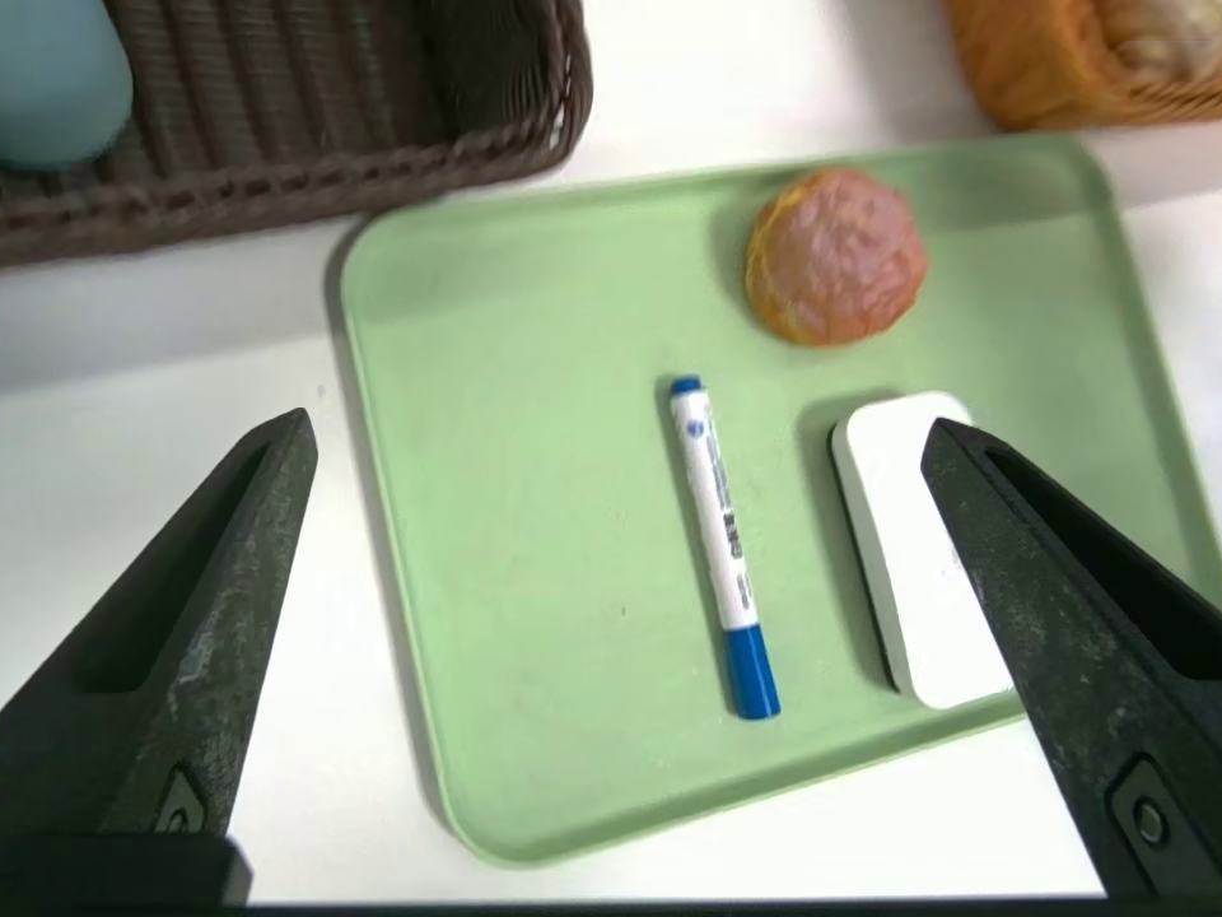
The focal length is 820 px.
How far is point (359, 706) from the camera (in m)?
0.322
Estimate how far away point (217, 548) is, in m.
0.091
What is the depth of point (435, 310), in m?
0.349
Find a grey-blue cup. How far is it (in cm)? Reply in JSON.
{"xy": [14, 65], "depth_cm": 24.9}
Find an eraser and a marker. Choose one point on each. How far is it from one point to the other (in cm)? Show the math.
Eraser: at (942, 651), depth: about 33.6 cm
Marker: at (693, 409), depth: about 34.8 cm
Difference across the image: about 14.2 cm
Depth difference = 34.8 - 33.6 = 1.2 cm
Distance = sqrt(difference across the image^2 + depth difference^2) = sqrt(14.2^2 + 1.2^2) = 14.3 cm
